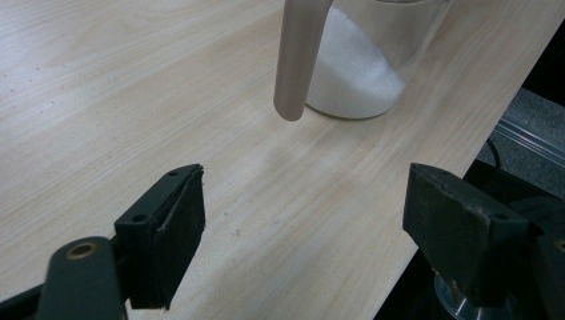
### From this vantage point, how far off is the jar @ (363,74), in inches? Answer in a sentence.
The depth of the jar @ (363,74) is 6.2 in.

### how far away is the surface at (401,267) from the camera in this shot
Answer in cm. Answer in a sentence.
Looking through the camera, the surface at (401,267) is about 13.1 cm away.

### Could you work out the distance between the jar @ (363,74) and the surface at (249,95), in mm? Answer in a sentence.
The estimated distance from the surface at (249,95) to the jar @ (363,74) is 71 mm.

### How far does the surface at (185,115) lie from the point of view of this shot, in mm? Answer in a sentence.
In this image, the depth of the surface at (185,115) is roughly 173 mm.

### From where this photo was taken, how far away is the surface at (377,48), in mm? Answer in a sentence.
The surface at (377,48) is at a depth of 147 mm.

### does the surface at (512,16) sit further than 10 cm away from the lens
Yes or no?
Yes.

